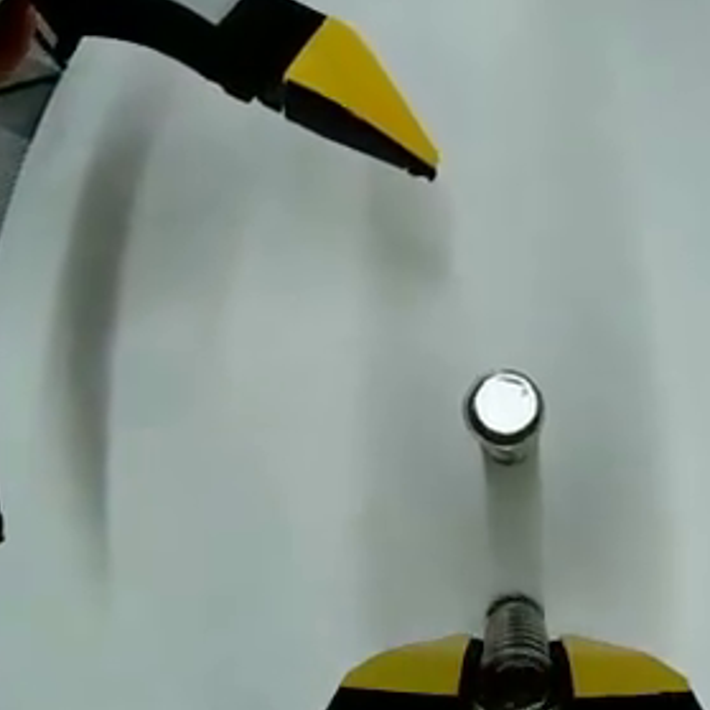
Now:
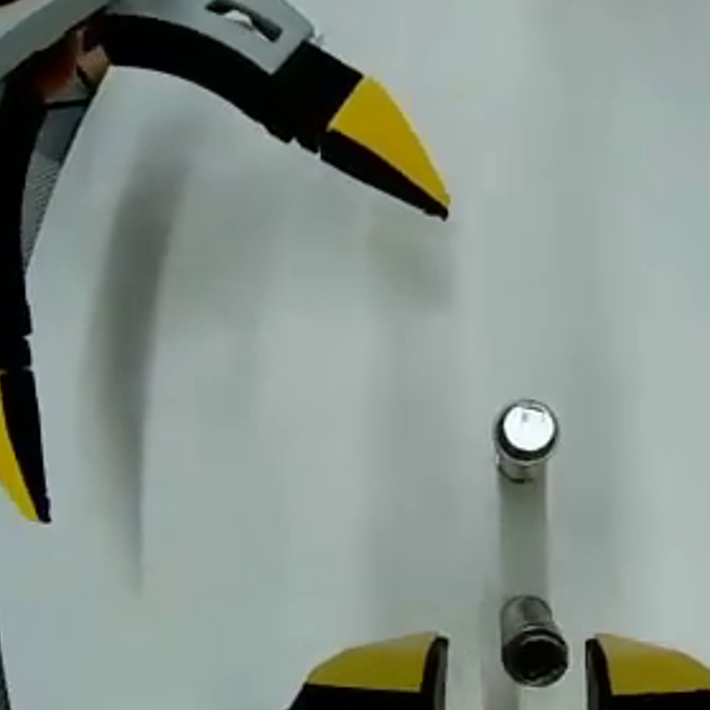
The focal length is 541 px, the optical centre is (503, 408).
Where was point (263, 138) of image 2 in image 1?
[225, 101]
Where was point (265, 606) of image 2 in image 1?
[243, 616]
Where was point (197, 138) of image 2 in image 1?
[161, 108]
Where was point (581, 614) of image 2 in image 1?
[587, 621]
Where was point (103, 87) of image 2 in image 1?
[74, 59]
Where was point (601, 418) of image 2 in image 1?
[607, 402]
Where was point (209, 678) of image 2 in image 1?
[189, 691]
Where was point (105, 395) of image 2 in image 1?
[71, 390]
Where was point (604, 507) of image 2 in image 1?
[611, 502]
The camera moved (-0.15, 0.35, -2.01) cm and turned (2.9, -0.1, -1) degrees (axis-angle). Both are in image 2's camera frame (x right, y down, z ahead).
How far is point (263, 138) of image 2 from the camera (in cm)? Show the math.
Same point in image 1: (225, 101)
Lens distortion: too large to triangulate
Estimated depth ≈ 20.9 cm
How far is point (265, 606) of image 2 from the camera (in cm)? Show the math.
Same point in image 1: (243, 616)
Lens distortion: too large to triangulate
Estimated depth ≈ 16.6 cm
